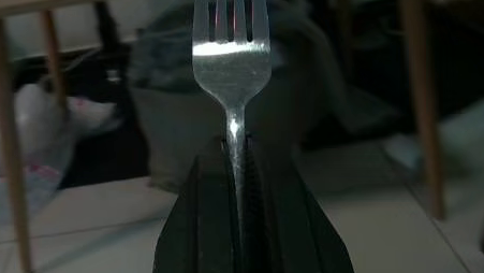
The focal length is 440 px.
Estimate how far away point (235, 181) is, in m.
0.08
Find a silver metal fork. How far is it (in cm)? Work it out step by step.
Location: (232, 65)
Endpoints: (196, 80), (269, 78)
Size in the image = sqrt((269 - 196)^2 + (80 - 78)^2) = 73 px
Real size: about 1.9 cm
Depth = focal length * real size / size in the image = 440 * 1.9 / 73 = 11.5 cm
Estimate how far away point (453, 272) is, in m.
0.85
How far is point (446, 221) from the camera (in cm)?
94.8
